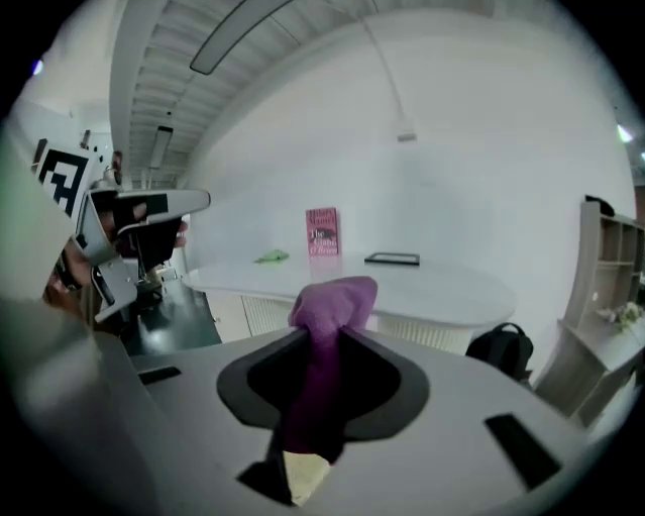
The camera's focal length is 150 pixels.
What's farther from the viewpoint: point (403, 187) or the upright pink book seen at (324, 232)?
The upright pink book seen at (324, 232) lies farther out.
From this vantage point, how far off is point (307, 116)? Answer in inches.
29.2 in from the camera.
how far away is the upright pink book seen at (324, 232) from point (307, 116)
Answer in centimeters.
76.4 cm or so.
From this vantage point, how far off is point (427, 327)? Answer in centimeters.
Its depth is about 27.3 cm.
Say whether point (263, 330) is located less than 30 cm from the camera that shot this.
No
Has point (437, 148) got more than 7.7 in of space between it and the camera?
Yes
